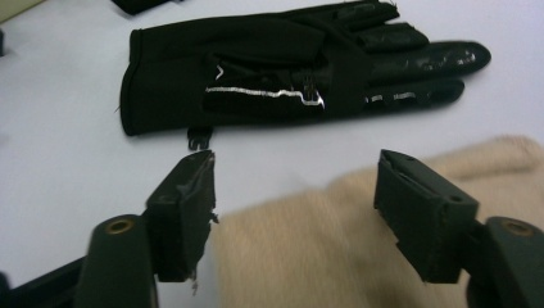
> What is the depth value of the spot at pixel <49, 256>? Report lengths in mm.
130
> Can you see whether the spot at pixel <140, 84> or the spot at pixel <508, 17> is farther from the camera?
spot at pixel <508, 17>
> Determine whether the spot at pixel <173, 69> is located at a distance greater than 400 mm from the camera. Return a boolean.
false
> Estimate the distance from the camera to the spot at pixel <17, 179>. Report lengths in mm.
152
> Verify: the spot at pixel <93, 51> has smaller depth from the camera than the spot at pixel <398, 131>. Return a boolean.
false
